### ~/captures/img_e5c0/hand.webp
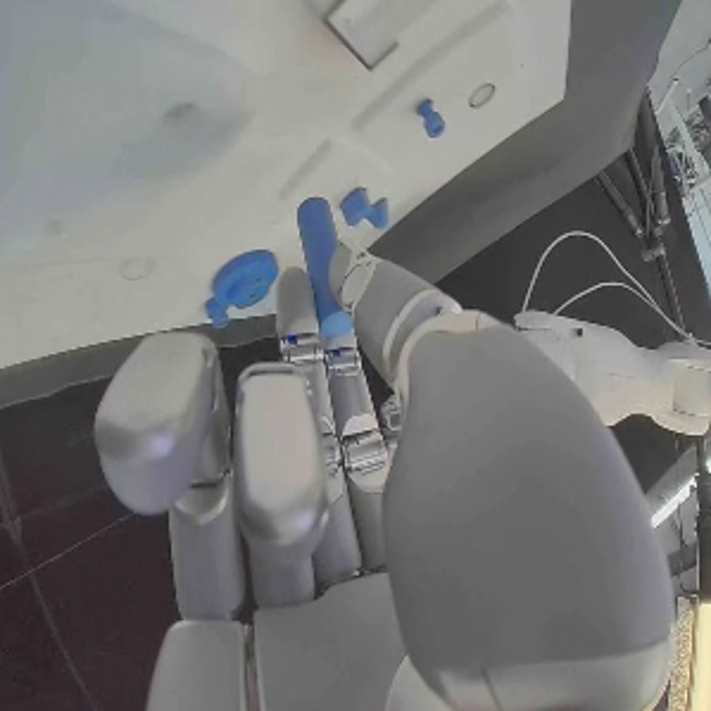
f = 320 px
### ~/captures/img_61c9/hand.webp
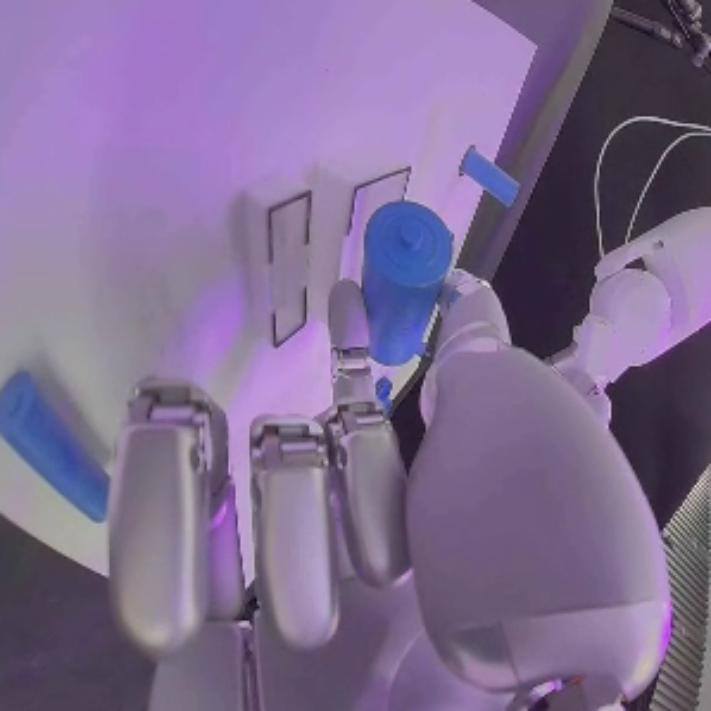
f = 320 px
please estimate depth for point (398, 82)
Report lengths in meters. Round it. 0.12m
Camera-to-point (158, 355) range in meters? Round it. 0.10m
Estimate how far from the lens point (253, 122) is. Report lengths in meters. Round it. 0.09m
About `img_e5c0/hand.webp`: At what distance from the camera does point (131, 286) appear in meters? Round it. 0.21m
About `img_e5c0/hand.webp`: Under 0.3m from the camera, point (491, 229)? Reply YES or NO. NO
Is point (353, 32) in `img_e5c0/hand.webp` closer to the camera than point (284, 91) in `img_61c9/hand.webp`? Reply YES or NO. NO
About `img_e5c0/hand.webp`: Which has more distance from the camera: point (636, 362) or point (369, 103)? Point (636, 362)
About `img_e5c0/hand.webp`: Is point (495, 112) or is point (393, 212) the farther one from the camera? Point (393, 212)
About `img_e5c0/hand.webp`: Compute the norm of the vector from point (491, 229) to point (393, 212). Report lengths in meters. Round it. 0.33m
